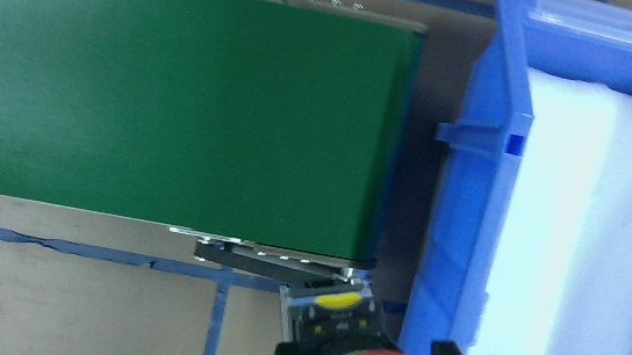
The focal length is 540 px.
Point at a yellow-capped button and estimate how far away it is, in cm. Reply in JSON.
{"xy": [339, 301], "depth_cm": 18.1}
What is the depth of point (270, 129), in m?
0.337
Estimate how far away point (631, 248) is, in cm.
40.1
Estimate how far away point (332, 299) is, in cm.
18.2
